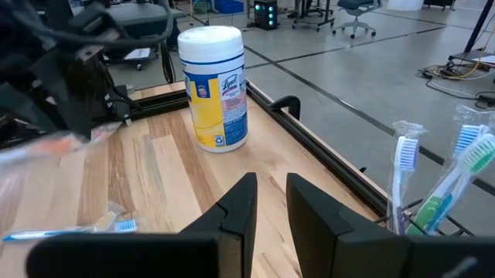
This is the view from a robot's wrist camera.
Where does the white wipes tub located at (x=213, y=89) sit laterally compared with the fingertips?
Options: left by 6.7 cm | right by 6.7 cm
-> left by 6.7 cm
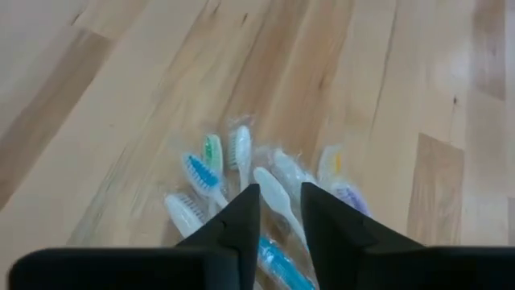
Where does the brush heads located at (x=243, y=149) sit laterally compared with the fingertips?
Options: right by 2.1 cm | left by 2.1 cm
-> left by 2.1 cm
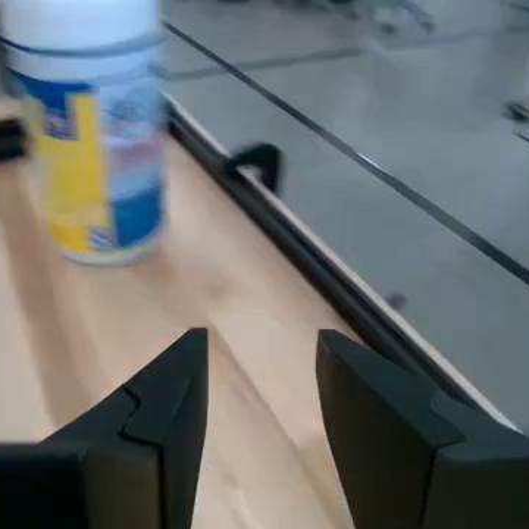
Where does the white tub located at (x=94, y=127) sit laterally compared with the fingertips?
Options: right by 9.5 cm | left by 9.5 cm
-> left by 9.5 cm
